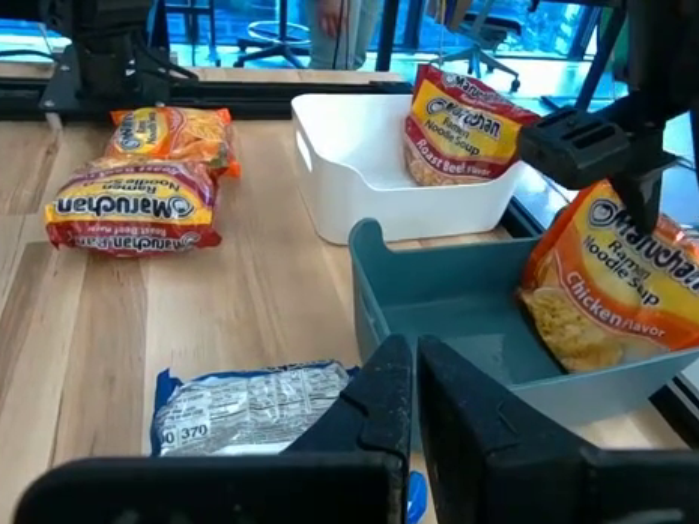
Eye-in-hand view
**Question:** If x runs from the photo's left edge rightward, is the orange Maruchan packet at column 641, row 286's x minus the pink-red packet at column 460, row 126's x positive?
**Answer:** yes

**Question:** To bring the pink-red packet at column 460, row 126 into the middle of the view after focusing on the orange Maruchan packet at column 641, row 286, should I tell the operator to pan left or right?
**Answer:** left

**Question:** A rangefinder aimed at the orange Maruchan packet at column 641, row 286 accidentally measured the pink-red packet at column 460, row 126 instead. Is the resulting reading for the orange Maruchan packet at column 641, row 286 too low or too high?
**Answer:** too high

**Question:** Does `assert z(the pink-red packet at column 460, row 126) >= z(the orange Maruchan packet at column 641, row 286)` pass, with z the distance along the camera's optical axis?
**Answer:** yes

